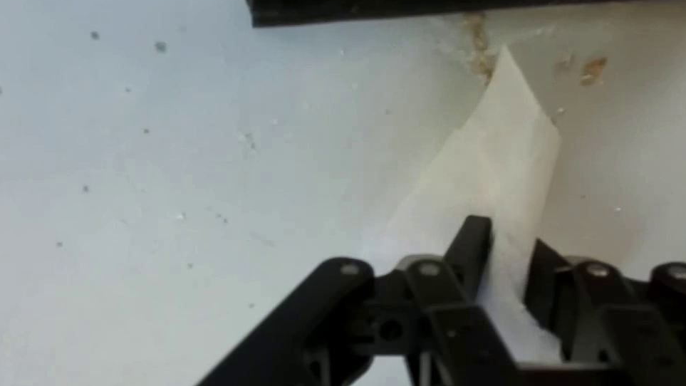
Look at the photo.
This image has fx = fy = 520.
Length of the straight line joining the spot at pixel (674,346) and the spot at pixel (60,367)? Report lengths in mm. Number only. 154
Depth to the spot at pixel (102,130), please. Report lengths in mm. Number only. 137
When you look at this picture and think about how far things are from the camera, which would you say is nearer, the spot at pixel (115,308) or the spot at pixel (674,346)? spot at pixel (674,346)
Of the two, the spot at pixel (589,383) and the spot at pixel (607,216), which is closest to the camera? spot at pixel (589,383)
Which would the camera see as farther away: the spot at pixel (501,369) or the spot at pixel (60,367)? spot at pixel (60,367)
